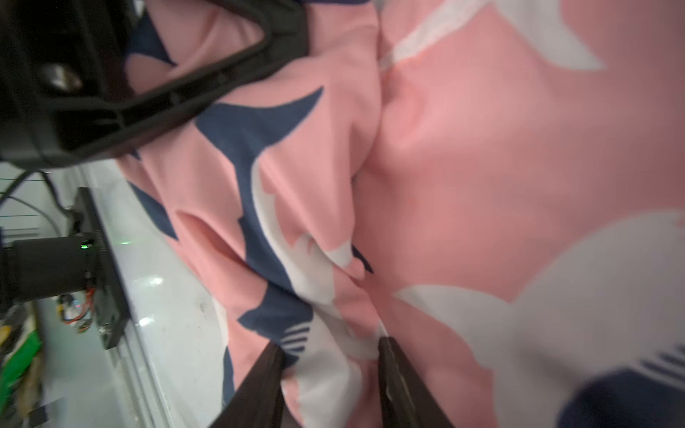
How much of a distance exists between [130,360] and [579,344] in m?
0.35

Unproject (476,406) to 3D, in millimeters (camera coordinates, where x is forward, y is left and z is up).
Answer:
(86, -50, -64)

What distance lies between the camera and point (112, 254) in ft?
0.88

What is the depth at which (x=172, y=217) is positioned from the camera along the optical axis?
7.9cm

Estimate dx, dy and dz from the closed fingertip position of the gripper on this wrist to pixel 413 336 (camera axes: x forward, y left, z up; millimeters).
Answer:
(1, -30, 5)

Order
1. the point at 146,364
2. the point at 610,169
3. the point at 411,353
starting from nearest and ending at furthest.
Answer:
the point at 610,169 < the point at 411,353 < the point at 146,364

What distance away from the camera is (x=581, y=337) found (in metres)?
0.07

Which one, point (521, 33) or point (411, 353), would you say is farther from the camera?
point (411, 353)

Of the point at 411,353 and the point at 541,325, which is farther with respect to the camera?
the point at 411,353

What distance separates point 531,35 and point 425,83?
29mm

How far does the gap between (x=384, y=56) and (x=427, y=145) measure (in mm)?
34

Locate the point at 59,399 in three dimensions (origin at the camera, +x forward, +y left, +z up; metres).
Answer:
(0.388, 0.449, -0.280)

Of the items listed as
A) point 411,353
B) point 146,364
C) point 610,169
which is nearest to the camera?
point 610,169

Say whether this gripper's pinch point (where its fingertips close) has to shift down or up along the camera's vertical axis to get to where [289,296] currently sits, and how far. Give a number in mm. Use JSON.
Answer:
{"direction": "up", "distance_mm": 24}

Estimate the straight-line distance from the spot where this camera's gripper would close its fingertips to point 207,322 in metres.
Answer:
0.12

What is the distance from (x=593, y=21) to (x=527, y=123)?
0.03 metres

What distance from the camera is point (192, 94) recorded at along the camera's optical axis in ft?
0.26

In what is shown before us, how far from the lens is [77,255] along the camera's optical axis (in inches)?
10.63

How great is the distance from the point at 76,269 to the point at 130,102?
0.32 metres

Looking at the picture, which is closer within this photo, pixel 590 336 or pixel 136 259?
pixel 590 336

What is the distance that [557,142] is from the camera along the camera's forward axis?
68mm

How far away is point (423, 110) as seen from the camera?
0.261 ft

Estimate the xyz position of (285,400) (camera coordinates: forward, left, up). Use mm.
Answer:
(79, 17, -57)

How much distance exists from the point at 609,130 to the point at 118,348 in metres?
0.40

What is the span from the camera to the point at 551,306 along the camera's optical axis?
0.242 feet

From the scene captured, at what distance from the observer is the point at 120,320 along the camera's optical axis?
242mm

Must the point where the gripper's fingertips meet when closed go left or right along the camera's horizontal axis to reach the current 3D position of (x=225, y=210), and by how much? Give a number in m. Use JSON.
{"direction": "left", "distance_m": 0.037}
